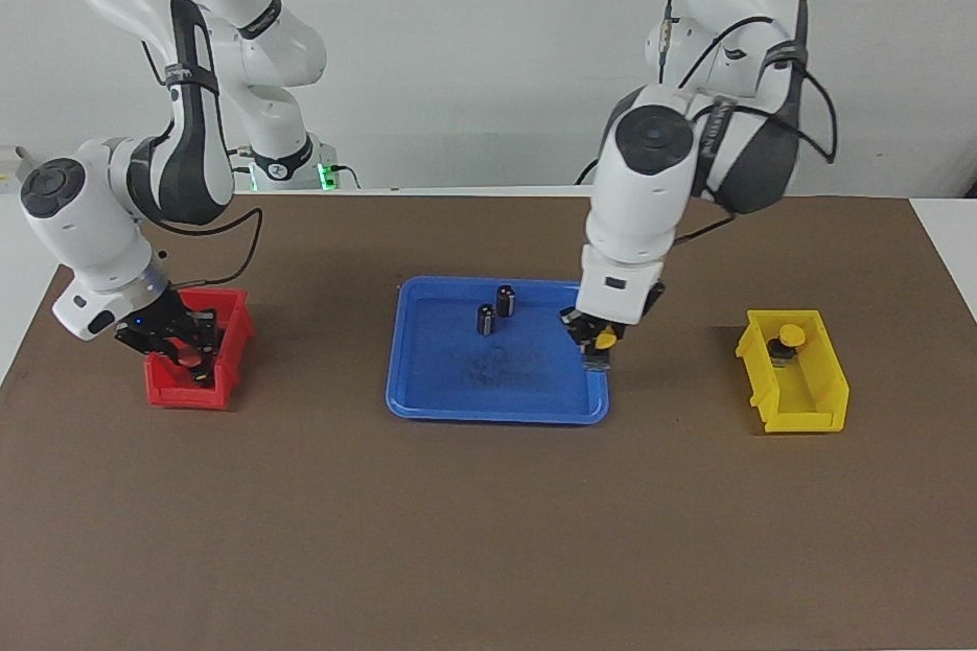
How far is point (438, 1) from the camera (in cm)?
155.9
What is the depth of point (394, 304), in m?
1.08
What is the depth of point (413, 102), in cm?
180.3
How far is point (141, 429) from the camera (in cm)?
94.8
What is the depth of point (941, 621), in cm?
81.5
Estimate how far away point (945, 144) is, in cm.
200.2
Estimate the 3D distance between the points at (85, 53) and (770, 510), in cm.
184.7
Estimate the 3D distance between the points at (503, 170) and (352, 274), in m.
1.02
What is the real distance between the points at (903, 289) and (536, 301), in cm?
65.4
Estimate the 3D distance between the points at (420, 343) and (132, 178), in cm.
47.9
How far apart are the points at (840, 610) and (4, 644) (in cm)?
103.8
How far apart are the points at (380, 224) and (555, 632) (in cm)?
74.7
